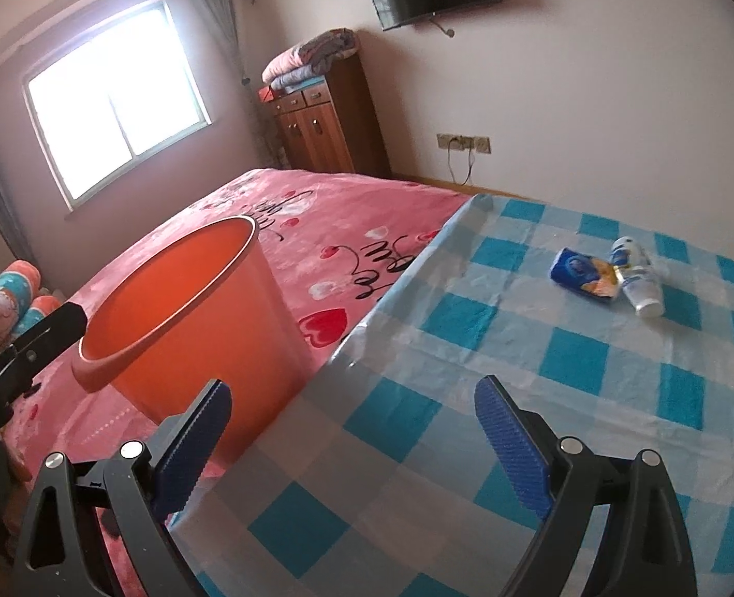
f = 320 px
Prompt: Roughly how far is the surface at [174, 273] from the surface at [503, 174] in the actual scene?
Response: 1.591 m

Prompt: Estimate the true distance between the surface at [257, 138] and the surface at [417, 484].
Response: 2.860 m

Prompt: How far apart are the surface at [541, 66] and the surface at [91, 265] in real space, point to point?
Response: 3.198 m

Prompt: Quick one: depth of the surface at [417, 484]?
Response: 0.185 m

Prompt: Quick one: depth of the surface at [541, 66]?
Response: 0.918 m

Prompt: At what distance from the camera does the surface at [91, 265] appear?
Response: 1.861 m

